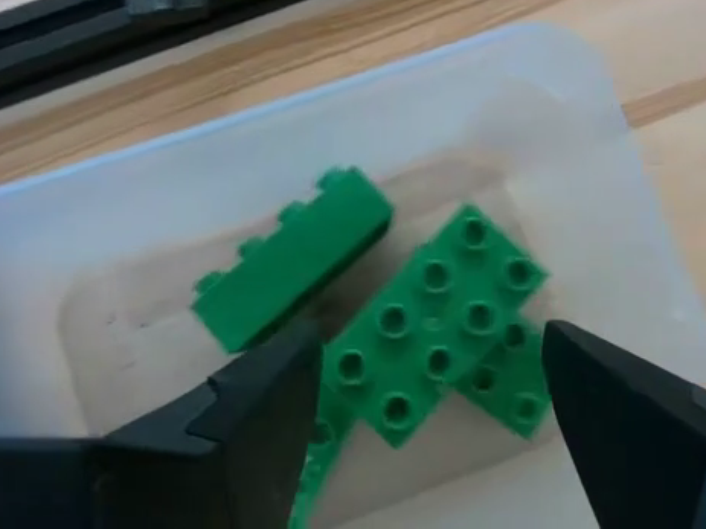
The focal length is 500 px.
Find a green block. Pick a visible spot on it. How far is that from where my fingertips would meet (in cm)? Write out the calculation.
Where the fingertips would meet: pixel (442, 345), depth ≈ 11.0 cm
Green block: pixel (330, 229), depth ≈ 14.8 cm
Ahead = object depth - fingertip depth = 14.8 - 11.0 = 3.8 cm
Right of the fingertips ≈ -3.0 cm
Down from the fingertips ≈ -2.8 cm
Straight-line distance = √(ahead² + right² + down²) = √(3.8² + (-3.0)² + (-2.8)²) = 5.6 cm
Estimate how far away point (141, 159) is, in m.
0.119
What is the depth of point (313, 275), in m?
0.145
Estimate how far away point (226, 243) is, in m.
0.176
